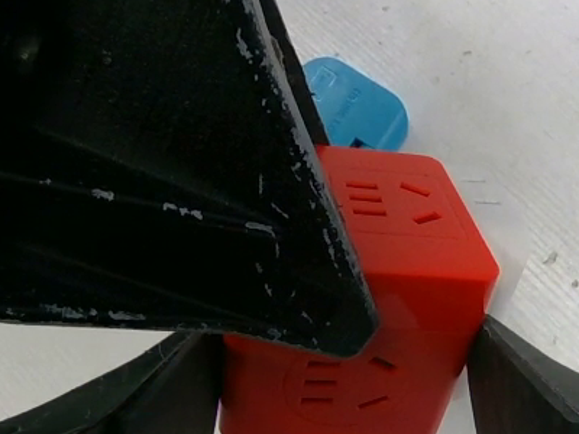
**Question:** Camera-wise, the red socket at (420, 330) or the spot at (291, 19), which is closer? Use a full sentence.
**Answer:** Depth-wise, of the red socket at (420, 330) and the spot at (291, 19), the nearer is the red socket at (420, 330).

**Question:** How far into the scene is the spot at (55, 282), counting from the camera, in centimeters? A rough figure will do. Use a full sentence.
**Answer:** The estimated depth of the spot at (55, 282) from the camera is 9cm.

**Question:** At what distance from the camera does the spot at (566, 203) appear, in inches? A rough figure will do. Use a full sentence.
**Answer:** From the lens, the spot at (566, 203) is about 10in away.

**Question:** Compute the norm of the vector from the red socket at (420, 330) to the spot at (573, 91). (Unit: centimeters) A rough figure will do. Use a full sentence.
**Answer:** Measured in 3D, the distance from the red socket at (420, 330) to the spot at (573, 91) is 18cm.

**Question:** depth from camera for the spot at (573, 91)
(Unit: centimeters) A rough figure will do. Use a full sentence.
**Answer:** From the lens, the spot at (573, 91) is about 25cm away.

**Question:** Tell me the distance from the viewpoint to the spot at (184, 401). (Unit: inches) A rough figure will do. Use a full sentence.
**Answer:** The distance from the camera to the spot at (184, 401) is 4in.

